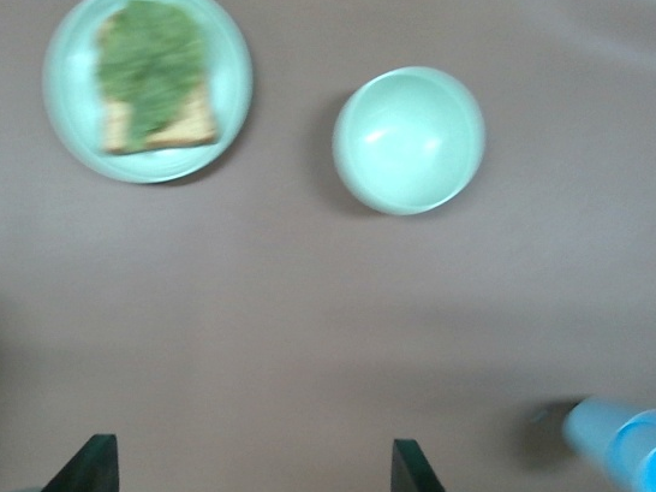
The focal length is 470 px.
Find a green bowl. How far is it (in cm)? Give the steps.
Position in the image: (407, 144)
Edge pixels: (377, 77), (441, 204)
Span in pixels = sqrt((441 - 377)**2 + (204 - 77)**2) = 142 px
True span ~ 13.6 cm
Distance from the camera = focal length * true span / span in pixels = 470 * 13.6 / 142 = 45.0 cm
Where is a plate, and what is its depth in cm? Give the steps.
Position in the image: (71, 90)
Edge pixels: (43, 88), (251, 88)
Span in pixels = 251 - 43 = 208 px
True span ~ 22.2 cm
Distance from the camera = focal length * true span / span in pixels = 470 * 22.2 / 208 = 50.2 cm
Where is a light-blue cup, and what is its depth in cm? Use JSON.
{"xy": [619, 436], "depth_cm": 43.7}
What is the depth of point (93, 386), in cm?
51.4
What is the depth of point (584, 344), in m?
0.514
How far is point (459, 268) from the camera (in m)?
0.507
